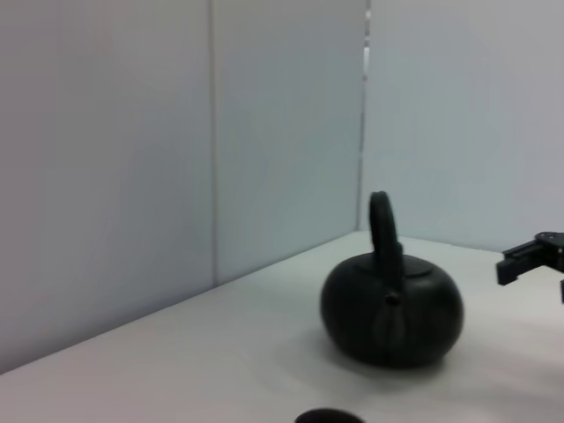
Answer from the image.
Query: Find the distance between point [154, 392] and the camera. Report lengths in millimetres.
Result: 442
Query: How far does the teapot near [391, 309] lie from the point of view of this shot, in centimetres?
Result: 40.7
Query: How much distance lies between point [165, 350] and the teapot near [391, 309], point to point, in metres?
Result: 0.229
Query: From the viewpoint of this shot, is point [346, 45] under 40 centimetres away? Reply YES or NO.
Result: NO.
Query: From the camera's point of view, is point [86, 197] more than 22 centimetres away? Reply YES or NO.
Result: YES.
